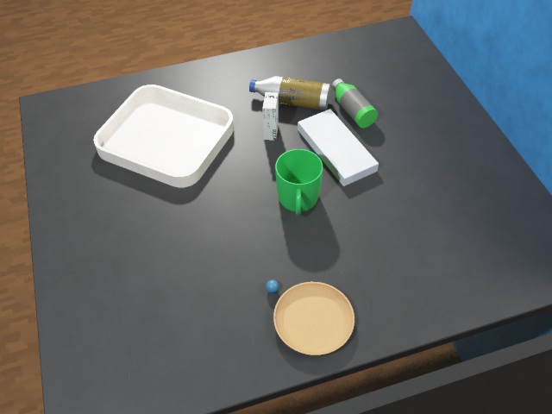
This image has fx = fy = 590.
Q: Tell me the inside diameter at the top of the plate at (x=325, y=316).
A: 14.1 centimeters
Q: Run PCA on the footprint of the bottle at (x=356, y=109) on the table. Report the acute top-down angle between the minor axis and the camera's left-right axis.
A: 27 degrees
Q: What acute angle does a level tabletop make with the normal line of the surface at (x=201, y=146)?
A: 90 degrees
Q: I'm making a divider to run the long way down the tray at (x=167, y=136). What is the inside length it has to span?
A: 25.0 centimeters
